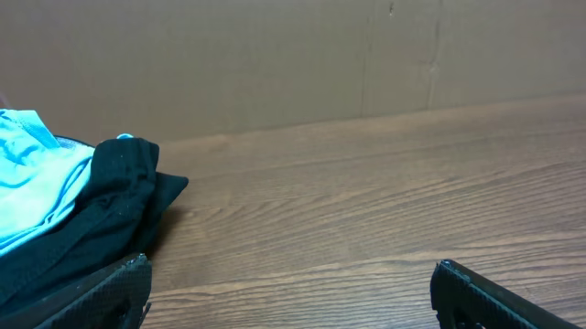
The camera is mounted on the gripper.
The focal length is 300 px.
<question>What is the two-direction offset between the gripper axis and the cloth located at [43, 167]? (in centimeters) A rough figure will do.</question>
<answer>25 cm left and 6 cm down</answer>
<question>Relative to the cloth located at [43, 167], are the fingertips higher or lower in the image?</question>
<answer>lower</answer>
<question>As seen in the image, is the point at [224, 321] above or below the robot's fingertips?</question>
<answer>below</answer>
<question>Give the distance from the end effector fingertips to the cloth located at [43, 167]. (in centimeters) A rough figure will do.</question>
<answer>31 cm</answer>
